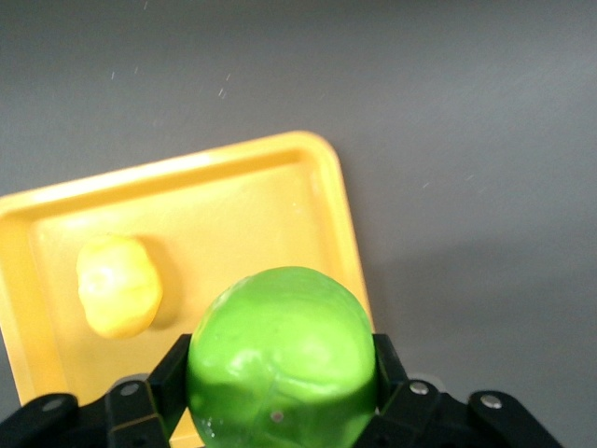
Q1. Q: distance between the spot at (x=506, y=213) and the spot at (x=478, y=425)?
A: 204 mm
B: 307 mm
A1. B

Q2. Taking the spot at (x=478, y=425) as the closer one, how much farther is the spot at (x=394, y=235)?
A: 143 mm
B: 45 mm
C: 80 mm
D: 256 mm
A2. D

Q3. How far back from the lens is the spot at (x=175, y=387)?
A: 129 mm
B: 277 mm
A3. A

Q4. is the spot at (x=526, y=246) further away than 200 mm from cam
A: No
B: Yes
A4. B

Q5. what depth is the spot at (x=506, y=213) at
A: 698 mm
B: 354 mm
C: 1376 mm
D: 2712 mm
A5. B

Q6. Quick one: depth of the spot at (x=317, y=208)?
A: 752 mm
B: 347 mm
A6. B

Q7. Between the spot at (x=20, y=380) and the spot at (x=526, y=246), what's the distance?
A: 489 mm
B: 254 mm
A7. A

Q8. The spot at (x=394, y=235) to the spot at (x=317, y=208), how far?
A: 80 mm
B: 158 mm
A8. A

